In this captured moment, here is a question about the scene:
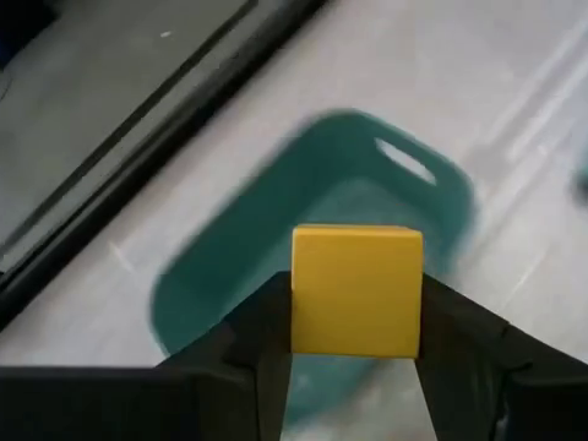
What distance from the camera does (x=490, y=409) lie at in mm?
60

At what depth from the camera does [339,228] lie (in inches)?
3.73

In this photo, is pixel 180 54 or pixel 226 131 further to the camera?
pixel 180 54

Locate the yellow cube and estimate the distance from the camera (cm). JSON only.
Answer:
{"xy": [358, 292], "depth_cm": 9.0}

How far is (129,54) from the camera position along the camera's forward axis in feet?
6.07

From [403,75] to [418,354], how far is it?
0.826ft

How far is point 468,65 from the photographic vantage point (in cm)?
27.8

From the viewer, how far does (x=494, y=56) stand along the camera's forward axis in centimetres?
27.5

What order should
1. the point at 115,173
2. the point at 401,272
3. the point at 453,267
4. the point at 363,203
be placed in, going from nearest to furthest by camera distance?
the point at 401,272 → the point at 453,267 → the point at 363,203 → the point at 115,173

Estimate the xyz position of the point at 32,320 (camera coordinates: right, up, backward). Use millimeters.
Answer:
(-200, -76, -303)

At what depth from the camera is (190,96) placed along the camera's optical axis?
1.091ft

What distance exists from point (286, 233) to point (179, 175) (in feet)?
0.38

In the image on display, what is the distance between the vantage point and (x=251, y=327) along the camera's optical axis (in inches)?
2.85

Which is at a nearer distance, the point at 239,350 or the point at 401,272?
the point at 239,350

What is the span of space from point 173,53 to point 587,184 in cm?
180.9

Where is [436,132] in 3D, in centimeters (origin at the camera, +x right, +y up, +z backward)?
(9.5, 5.9, -26.4)

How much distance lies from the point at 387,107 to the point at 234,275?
160 millimetres

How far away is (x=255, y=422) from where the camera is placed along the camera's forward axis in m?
0.07
